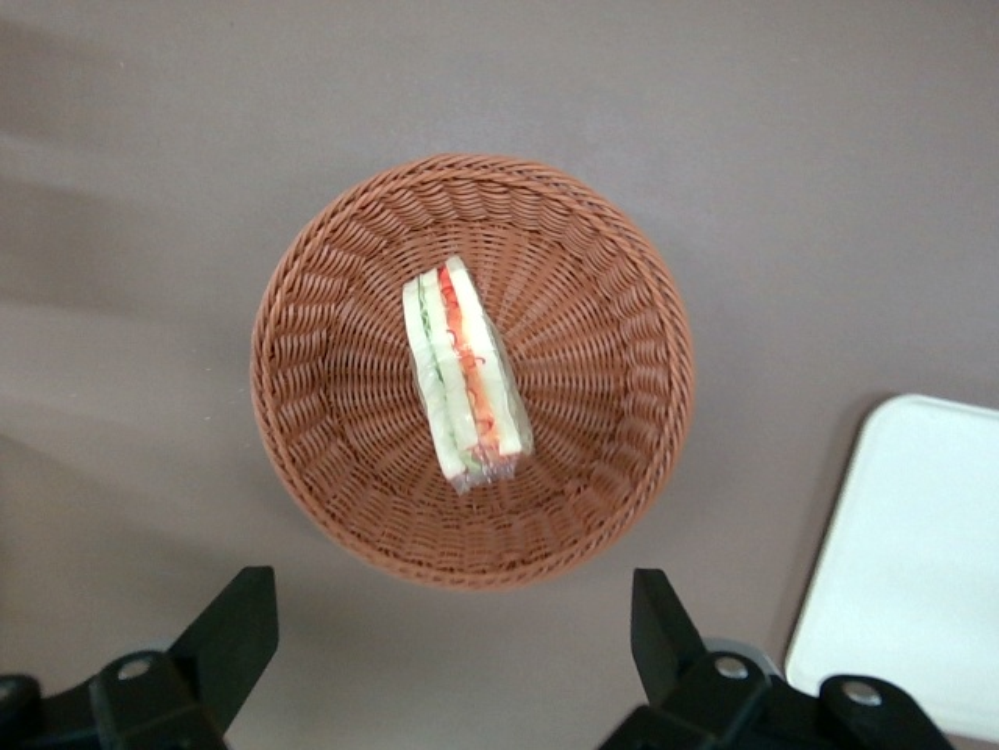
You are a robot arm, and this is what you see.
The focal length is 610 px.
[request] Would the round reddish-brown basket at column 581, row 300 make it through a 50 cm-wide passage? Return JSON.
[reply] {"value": true}
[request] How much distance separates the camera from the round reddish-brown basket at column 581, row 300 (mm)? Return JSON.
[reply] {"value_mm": 430}
